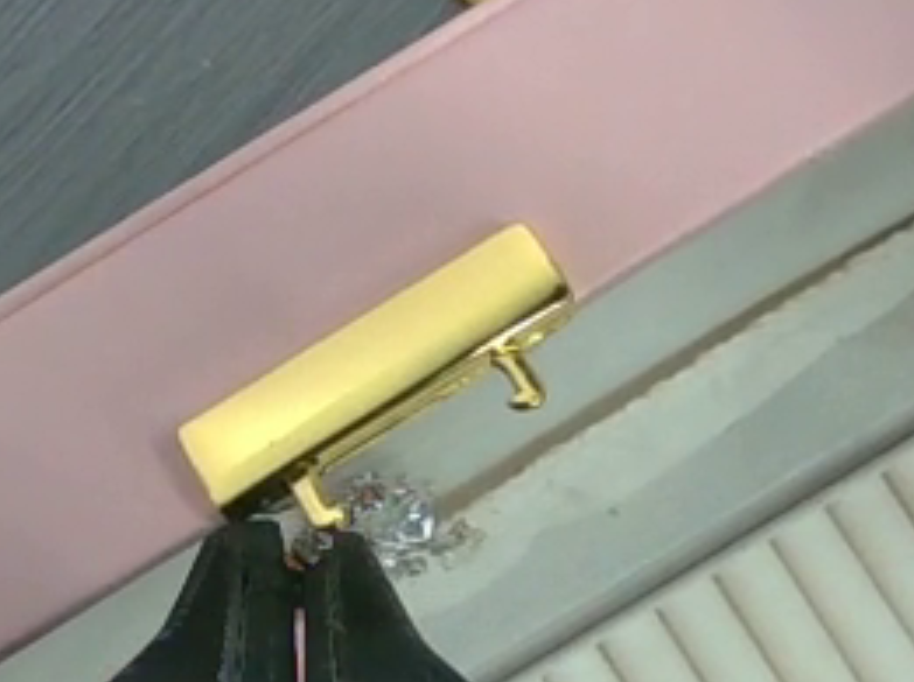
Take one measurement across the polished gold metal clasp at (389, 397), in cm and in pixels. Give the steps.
True size ≈ 3.1 cm
Edges: (216, 503), (569, 288)
Size in the image = √((569 − 216)² + (503 − 288)²) = 413 px
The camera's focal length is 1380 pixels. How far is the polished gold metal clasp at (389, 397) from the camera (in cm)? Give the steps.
Depth = focal length × true size / size in the image = 1380 × 3.1 / 413 = 10.4 cm
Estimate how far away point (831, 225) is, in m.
0.206
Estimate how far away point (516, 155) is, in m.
0.112
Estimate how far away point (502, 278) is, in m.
0.105
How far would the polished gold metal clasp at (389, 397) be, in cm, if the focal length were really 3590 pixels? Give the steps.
Depth = focal length × true size / size in the image = 3590 × 3.1 / 413 = 26.9 cm
